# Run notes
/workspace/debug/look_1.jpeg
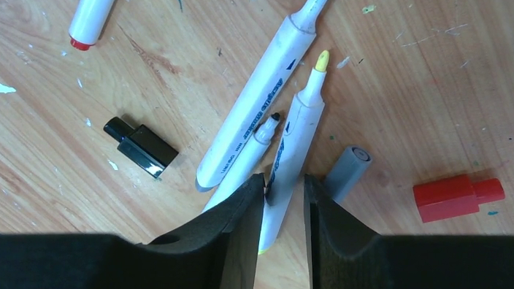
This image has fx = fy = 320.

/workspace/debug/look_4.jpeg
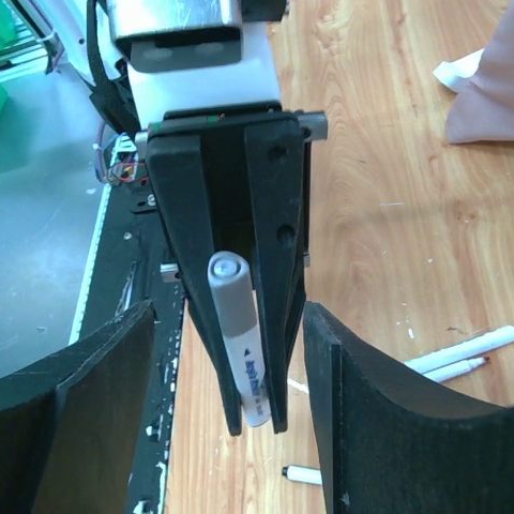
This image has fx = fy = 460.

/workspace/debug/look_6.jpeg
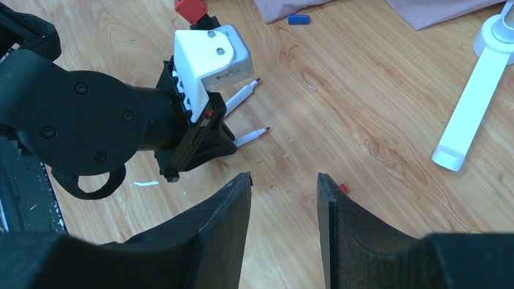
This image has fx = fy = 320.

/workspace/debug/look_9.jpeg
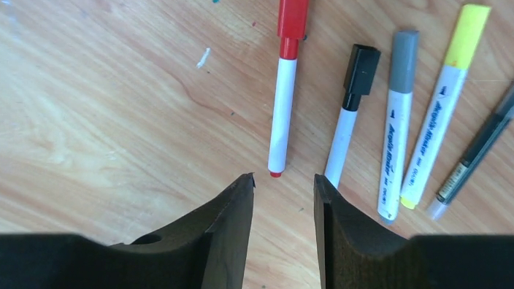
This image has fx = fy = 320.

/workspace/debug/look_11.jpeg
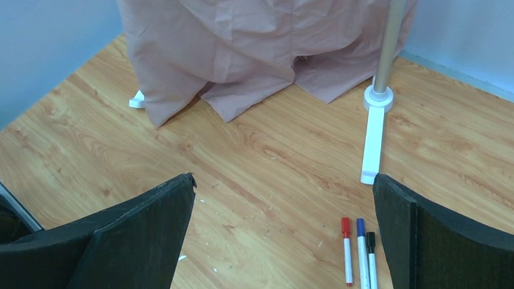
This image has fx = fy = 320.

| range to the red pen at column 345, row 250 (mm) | 496 |
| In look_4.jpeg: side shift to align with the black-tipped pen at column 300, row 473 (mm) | 47 right |
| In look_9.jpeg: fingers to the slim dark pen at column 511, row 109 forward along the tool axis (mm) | 46 |
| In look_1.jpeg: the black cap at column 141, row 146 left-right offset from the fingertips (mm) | 65 left |
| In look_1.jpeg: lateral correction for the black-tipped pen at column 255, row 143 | left |
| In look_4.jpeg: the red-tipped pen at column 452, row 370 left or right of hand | right |
